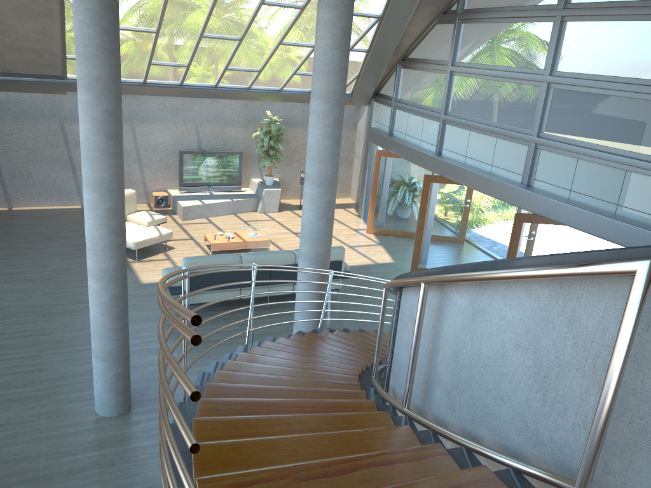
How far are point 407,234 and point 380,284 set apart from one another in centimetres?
311

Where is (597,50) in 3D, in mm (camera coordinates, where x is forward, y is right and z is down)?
(7446, 3598, -2557)

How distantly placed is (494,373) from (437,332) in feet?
1.80

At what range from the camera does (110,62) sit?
503 centimetres

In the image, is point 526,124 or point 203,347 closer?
point 203,347

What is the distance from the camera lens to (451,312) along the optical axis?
263 cm

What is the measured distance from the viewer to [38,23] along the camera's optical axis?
9379 mm

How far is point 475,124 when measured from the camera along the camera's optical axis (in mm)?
9686

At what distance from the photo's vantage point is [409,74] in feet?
39.8

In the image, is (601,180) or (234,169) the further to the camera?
(234,169)

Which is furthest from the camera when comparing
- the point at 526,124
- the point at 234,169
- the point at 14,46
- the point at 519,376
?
the point at 234,169

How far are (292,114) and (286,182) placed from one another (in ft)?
6.00

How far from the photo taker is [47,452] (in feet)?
18.2

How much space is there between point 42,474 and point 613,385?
5.35 m

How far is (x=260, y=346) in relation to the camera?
485 cm

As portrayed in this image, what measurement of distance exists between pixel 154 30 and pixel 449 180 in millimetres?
5932

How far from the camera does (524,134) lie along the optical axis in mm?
8638

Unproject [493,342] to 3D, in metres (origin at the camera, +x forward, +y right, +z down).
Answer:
(2.27, 0.68, 0.40)

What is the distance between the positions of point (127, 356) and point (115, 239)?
1368mm

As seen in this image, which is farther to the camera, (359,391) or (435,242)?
(435,242)

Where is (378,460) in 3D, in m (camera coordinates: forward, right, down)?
(2.14, 0.20, 0.82)

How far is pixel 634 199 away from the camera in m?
7.14

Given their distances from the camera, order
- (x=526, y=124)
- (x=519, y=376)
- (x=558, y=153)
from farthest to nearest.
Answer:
(x=526, y=124)
(x=558, y=153)
(x=519, y=376)
